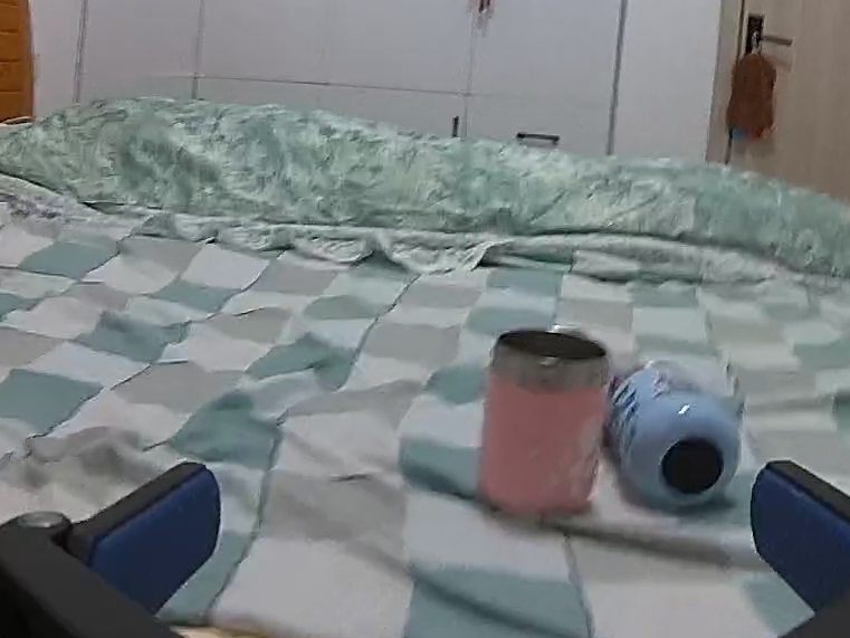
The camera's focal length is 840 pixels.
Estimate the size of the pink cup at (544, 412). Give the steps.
Actual size ~ 12.4 cm
Edges: (533, 514), (553, 331)
Size in pixels = sqrt((553 - 533)**2 + (514 - 331)**2) = 184 px
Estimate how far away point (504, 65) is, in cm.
240.4
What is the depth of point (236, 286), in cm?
102.6
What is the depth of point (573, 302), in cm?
108.7
